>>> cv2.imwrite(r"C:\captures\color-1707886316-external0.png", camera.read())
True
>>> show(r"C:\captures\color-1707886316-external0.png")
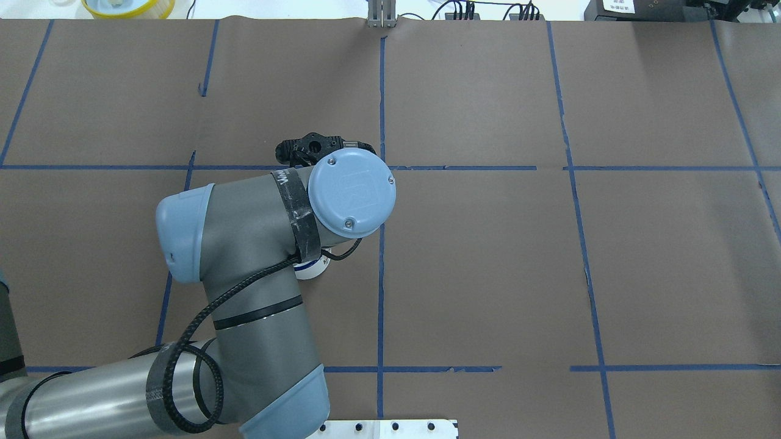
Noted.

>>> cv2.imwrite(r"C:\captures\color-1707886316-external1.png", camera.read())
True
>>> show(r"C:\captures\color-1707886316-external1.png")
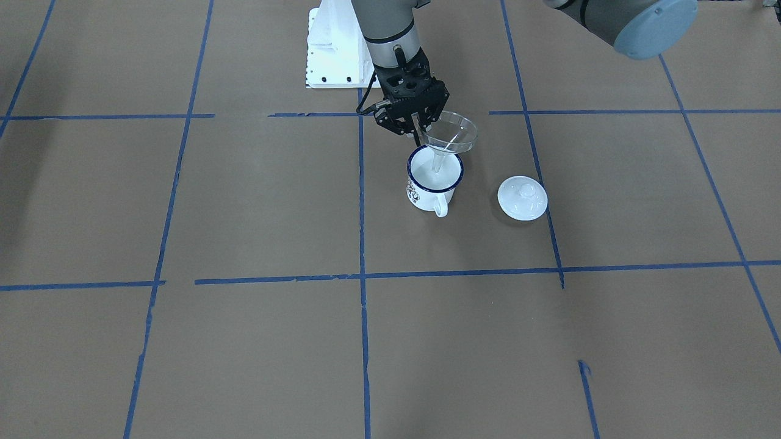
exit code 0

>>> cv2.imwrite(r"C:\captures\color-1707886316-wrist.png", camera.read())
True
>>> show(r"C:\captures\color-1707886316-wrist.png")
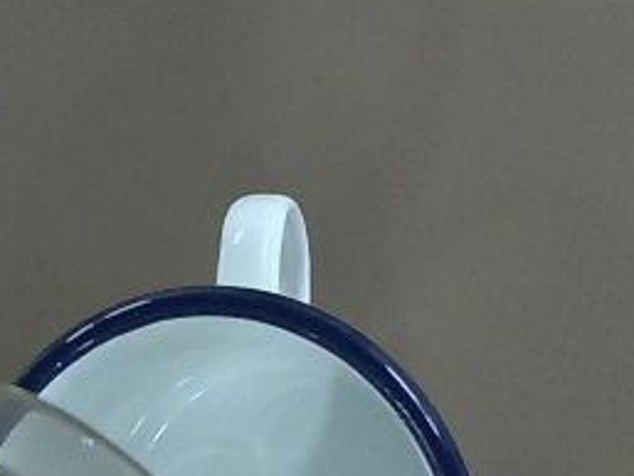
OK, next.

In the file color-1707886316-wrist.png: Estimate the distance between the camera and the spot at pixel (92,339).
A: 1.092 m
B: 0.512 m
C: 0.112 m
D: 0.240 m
D

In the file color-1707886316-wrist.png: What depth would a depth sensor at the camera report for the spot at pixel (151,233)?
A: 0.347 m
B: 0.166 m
A

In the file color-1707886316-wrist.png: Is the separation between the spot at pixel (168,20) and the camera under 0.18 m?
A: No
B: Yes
A

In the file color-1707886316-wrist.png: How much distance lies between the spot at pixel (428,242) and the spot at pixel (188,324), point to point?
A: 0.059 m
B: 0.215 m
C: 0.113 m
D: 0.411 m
C

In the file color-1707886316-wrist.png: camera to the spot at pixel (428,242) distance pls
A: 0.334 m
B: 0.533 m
A

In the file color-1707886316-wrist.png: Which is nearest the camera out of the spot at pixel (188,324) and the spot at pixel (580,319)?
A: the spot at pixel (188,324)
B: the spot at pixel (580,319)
A

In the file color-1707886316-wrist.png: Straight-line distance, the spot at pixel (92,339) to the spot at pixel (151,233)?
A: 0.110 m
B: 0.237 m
A

